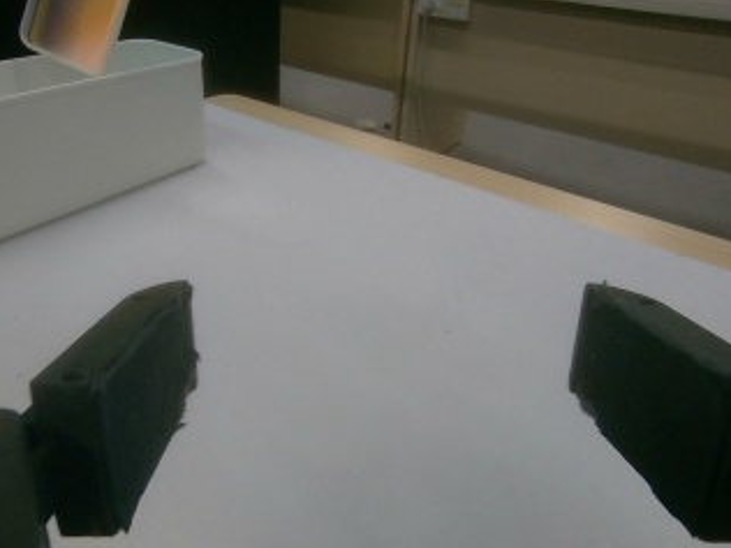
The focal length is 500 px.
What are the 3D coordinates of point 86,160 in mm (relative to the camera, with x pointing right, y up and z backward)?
(-208, 85, -362)

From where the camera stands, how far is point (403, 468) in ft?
0.722

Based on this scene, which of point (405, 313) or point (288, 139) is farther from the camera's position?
point (288, 139)

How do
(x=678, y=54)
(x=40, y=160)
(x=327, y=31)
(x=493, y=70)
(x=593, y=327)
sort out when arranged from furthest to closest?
(x=327, y=31)
(x=493, y=70)
(x=678, y=54)
(x=40, y=160)
(x=593, y=327)

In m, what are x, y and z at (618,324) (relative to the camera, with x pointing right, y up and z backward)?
(0.043, -0.009, -0.088)

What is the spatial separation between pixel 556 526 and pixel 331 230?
0.242 meters

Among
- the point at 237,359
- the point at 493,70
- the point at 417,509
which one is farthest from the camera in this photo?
the point at 493,70

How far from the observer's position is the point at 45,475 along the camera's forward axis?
60 millimetres

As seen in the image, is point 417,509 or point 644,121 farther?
point 644,121

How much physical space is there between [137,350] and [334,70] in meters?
2.019

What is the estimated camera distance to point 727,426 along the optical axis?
0.068m

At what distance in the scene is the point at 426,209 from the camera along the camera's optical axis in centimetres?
41.1

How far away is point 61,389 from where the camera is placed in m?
0.059

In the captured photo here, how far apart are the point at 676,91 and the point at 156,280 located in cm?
146.3

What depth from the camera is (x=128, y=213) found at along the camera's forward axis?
379 mm

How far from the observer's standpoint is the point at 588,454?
9.18 inches

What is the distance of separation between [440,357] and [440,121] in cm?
191.8

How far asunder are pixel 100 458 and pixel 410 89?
1.845 meters

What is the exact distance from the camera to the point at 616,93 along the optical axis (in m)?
1.415

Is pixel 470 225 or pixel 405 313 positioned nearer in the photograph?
pixel 405 313

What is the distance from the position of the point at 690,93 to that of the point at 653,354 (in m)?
1.540

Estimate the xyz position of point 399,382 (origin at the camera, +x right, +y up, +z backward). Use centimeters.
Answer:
(1.7, -5.6, -26.0)

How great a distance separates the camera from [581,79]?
1.446 meters
